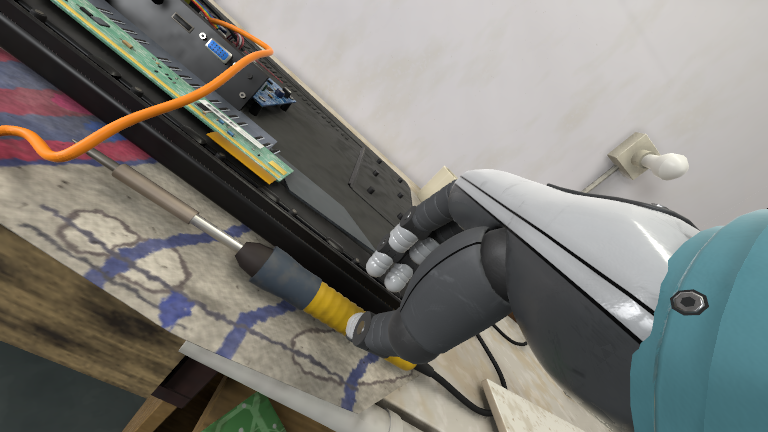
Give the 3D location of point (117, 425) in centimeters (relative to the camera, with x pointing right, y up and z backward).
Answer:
(-58.3, -45.8, -61.2)

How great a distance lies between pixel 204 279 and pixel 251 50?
391 millimetres

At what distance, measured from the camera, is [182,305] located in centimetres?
13.2

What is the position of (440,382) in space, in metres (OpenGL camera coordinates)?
(0.043, -0.127, -0.214)

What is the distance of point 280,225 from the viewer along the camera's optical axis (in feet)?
0.633

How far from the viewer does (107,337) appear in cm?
16.7

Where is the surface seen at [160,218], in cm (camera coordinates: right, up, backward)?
(-12.3, -0.1, -15.5)

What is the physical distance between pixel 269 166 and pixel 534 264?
191 millimetres

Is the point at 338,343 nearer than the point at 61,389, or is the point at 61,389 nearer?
the point at 338,343

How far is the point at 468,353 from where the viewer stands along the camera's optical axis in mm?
301

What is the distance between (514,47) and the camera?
25.32 inches

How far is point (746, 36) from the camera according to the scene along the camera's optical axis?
2.060ft

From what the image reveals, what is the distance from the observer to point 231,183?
0.182m

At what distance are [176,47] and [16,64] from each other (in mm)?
92

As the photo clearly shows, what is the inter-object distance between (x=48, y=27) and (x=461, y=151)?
71.1 centimetres

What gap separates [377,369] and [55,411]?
2.676 feet

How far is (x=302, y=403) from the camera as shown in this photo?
148mm

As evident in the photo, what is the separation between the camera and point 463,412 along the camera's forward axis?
0.737 feet

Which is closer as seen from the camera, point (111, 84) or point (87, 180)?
point (87, 180)

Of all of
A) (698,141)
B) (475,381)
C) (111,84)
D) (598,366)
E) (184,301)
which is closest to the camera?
(598,366)

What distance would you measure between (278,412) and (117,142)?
255 millimetres

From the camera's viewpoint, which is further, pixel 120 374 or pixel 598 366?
pixel 120 374

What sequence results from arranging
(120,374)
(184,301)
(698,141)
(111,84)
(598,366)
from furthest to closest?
(698,141) → (120,374) → (111,84) → (184,301) → (598,366)
